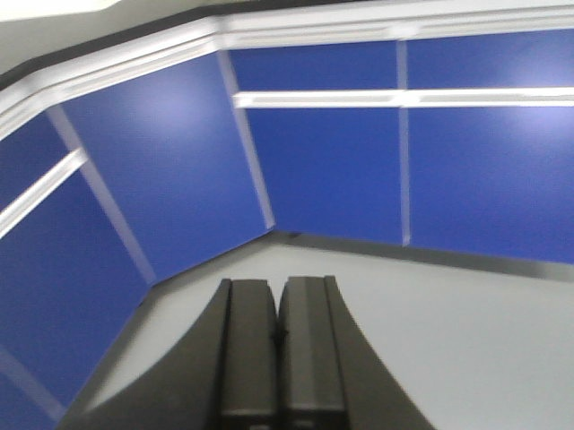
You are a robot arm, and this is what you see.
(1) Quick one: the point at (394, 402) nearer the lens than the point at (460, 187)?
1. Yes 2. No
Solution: 1.
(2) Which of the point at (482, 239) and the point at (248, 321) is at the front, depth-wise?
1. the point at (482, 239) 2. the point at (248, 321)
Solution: 2.
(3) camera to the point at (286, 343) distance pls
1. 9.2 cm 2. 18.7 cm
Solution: 1.
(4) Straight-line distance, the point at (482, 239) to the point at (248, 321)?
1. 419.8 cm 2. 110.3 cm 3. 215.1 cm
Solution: 2.
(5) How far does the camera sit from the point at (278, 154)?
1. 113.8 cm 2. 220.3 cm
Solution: 1.
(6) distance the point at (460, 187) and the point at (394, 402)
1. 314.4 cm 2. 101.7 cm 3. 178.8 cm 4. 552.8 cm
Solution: 2.
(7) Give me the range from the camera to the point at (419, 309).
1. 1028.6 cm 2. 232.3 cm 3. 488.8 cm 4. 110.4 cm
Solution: 4.
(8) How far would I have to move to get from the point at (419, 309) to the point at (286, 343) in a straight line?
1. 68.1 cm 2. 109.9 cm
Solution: 2.
